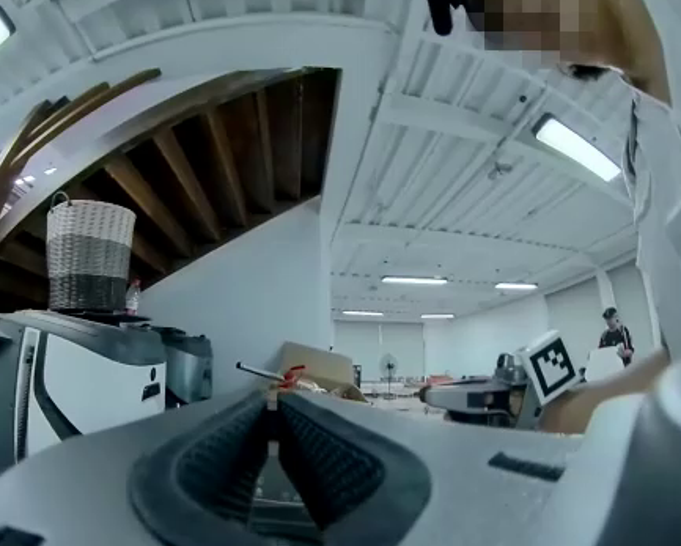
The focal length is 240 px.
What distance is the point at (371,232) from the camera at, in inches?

About 126.8 in from the camera.

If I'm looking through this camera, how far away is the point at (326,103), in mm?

Its depth is about 1371 mm.

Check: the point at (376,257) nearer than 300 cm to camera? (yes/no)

No

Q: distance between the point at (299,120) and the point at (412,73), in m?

Close to 0.815 m.

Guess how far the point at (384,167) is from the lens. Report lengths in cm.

Approximately 216.4 cm.

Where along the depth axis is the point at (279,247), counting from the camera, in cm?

Close to 208.0 cm.

